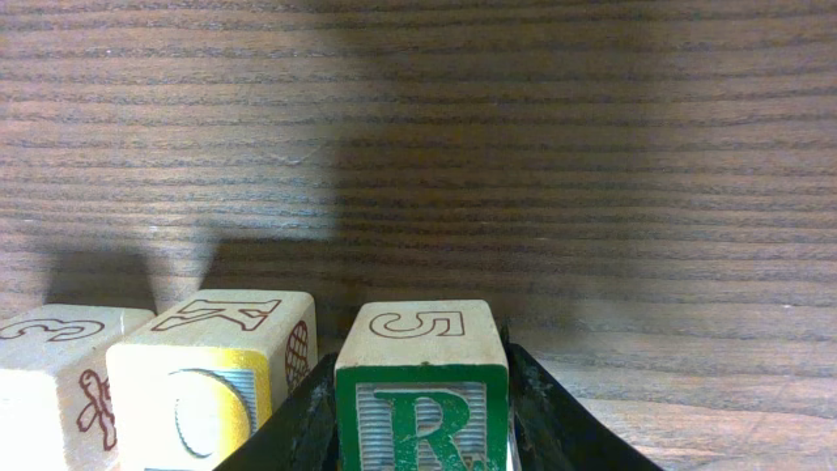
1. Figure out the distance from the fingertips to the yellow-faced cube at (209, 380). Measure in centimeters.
Approximately 4.2 centimeters.
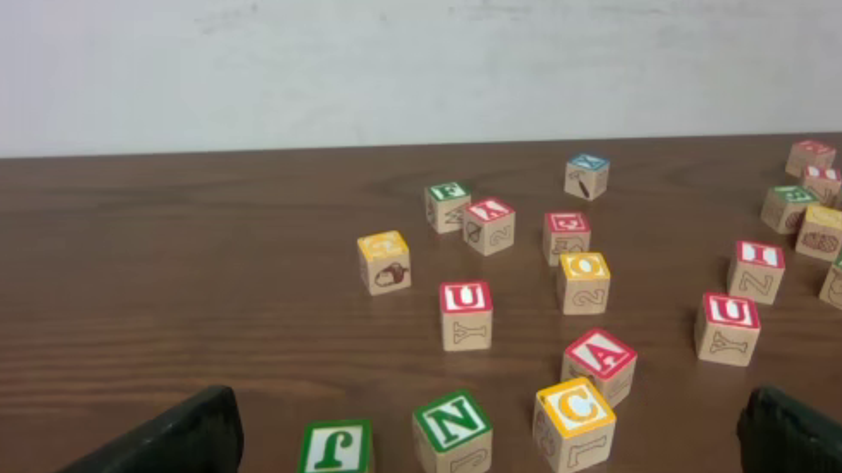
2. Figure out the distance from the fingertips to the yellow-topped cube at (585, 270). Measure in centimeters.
Approximately 27.7 centimeters.
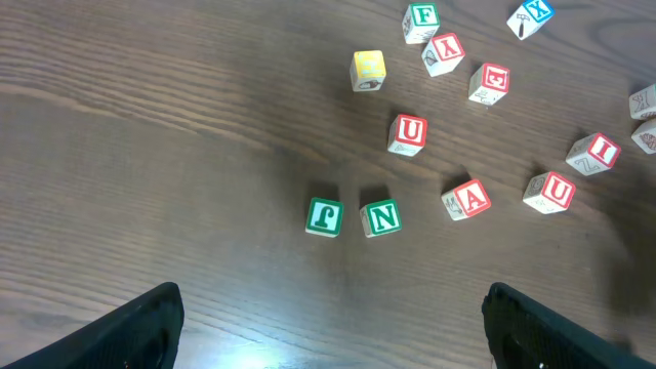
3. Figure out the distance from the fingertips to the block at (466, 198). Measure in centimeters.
Approximately 26.4 centimeters.
